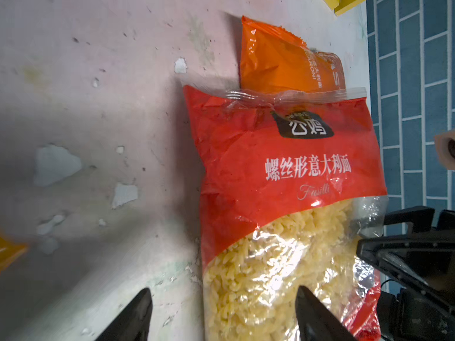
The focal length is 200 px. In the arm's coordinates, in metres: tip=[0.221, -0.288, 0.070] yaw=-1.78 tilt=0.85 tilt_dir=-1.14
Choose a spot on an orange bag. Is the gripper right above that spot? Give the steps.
Orange bag: pixel (279, 65)
Where the gripper would land: (164, 261)
Error right in the picture ≈ 0.094 m
Error up in the picture ≈ 0.149 m
Picture right, in the arm's axes = (cos(yaw), sin(yaw)) = (cos(-1.78), sin(-1.78)) = (-0.208, -0.978)
Picture up, in the arm's axes = (-sin(yaw), cos(yaw)) = (0.978, -0.208)
Move = error right * picture right + error up * picture up = 0.094 * (-0.208, -0.978) + 0.149 * (0.978, -0.208) = (0.126, -0.123) m
New position = tip + move = (0.221, -0.288) + (0.126, -0.123) = (0.347, -0.411) m
Length of the move = sqrt(0.126^2 + (-0.123)^2) = 0.176 m
Lined up (within 0.02 m)? 0.176 >= 0.02, so no
